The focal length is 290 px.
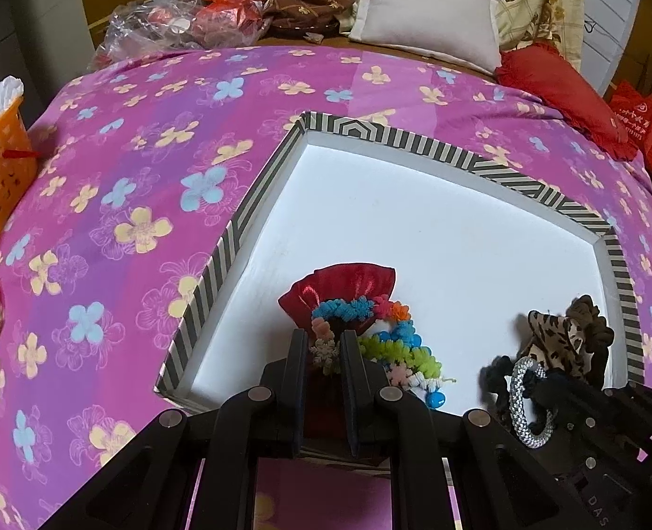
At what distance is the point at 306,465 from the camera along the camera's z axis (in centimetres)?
12.4

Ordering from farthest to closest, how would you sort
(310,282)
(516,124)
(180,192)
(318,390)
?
(516,124)
(180,192)
(310,282)
(318,390)

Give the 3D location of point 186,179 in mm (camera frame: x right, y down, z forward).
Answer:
(-107, -66, 198)

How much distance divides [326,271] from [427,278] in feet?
0.225

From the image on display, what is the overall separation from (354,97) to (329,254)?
0.229 m

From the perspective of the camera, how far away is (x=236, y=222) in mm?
156

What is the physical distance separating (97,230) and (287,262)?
0.158 meters

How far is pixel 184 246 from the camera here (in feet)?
0.612

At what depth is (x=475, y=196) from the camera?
0.223 metres

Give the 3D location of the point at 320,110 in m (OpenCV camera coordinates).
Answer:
(-0.005, -0.169, 0.285)

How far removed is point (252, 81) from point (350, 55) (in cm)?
18.8

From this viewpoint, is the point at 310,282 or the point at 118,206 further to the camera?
the point at 118,206

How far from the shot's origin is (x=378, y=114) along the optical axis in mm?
259

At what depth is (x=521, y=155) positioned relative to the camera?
0.923 feet

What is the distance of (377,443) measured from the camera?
2.53 inches

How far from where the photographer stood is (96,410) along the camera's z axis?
12.2cm

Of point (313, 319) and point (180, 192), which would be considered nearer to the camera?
point (313, 319)

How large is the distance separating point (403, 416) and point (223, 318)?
0.123 meters

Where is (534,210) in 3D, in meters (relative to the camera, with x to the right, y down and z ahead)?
(0.195, -0.052, 0.217)

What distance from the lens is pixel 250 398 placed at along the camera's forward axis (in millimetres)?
73

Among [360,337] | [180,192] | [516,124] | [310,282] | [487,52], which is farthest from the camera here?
[487,52]

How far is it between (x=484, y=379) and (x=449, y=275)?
73 mm

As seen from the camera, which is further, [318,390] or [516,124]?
[516,124]
